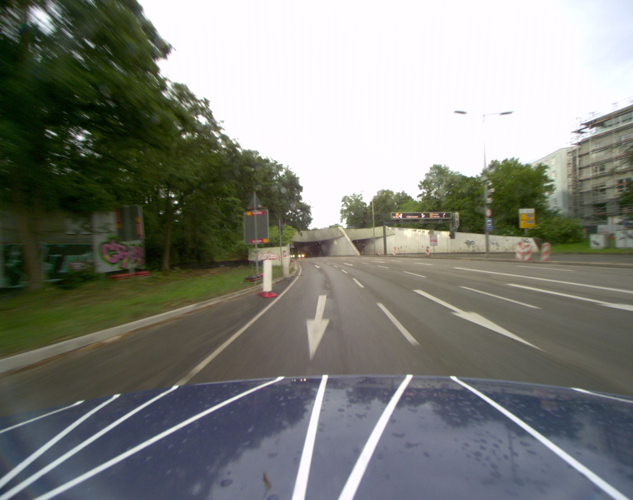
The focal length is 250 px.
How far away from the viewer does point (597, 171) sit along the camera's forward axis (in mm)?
37346

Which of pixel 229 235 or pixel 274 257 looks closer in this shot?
pixel 274 257

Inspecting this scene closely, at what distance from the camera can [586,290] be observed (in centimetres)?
674

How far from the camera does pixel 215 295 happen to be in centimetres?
874

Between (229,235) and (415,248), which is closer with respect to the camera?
(229,235)

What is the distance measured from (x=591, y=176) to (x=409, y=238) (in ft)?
98.8

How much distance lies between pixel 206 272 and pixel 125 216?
7.26m

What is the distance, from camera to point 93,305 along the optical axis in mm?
7894

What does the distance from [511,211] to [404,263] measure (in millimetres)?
23367

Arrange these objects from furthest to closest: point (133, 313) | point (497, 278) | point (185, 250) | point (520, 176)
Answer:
1. point (520, 176)
2. point (185, 250)
3. point (497, 278)
4. point (133, 313)

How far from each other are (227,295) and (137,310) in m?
2.61

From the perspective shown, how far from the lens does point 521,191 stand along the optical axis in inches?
1232

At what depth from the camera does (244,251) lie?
2323 centimetres

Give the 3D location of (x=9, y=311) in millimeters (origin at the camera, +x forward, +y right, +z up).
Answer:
(6834, -8008, -1603)

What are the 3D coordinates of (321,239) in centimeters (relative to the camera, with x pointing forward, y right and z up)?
(7709, 151, 343)

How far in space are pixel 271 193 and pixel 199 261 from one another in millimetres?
17991

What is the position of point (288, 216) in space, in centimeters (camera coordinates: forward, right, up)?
(6479, -707, 874)

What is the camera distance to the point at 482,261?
17043mm

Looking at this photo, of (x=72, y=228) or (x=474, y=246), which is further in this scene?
(x=474, y=246)

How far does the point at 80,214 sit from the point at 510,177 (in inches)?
1858

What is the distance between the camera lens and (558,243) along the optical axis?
27.5m

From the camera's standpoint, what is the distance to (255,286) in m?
11.0

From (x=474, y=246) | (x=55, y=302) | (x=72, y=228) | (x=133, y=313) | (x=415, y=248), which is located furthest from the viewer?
(x=415, y=248)
